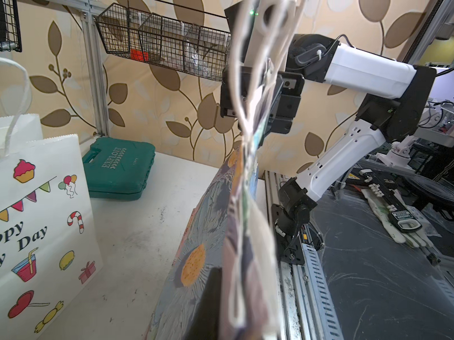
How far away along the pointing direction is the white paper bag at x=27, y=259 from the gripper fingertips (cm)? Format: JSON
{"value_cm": 10.0}
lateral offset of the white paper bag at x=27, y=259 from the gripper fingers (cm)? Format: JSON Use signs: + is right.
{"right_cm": -24.2}
